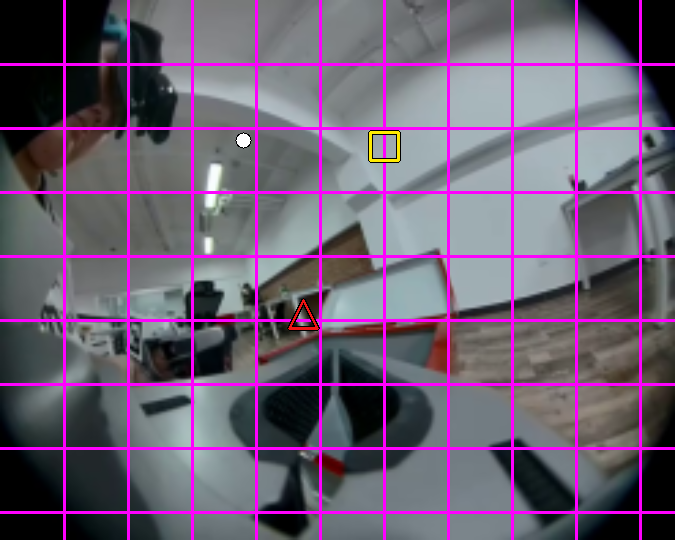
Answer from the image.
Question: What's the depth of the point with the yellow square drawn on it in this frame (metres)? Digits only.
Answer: 1.53

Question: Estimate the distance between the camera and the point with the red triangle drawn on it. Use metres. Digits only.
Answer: 3.28

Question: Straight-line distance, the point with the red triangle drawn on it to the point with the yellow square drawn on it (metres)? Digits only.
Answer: 3.20

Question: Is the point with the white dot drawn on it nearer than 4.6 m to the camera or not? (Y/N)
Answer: Y

